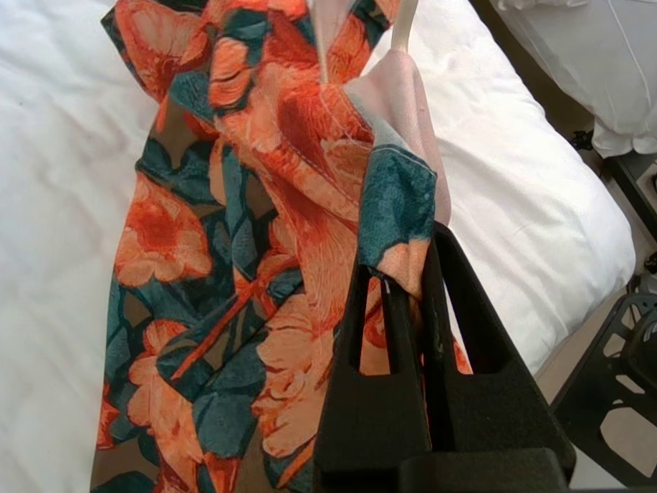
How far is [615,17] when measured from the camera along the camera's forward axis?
0.834m

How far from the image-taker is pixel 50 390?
0.348 meters

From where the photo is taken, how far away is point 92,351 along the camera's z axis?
1.180ft

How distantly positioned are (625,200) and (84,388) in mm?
1444

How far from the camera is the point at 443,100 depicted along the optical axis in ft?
1.727

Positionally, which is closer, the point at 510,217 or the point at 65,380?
the point at 65,380

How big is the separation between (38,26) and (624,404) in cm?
64.5

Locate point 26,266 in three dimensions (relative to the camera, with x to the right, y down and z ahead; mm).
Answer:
(-227, 15, 365)

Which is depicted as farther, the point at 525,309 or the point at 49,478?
the point at 525,309

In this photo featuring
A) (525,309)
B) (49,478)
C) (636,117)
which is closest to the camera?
(49,478)

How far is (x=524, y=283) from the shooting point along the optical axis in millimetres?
466

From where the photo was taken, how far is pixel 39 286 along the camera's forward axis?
0.362 metres

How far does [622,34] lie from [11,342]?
1.039 meters

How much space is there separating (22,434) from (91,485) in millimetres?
65

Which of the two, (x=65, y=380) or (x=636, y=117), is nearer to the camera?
(x=65, y=380)

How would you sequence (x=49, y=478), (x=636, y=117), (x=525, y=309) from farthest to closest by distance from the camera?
(x=636, y=117) > (x=525, y=309) > (x=49, y=478)

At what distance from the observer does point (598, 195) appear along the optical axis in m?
0.536

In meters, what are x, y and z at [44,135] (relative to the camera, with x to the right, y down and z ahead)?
(-0.228, -0.090, 0.390)

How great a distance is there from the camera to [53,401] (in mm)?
347

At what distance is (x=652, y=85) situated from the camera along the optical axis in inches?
33.45

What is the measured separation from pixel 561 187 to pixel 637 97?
1.821 feet

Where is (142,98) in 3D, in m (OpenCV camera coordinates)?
(-0.164, -0.131, 0.423)

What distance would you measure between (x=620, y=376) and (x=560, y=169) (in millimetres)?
240
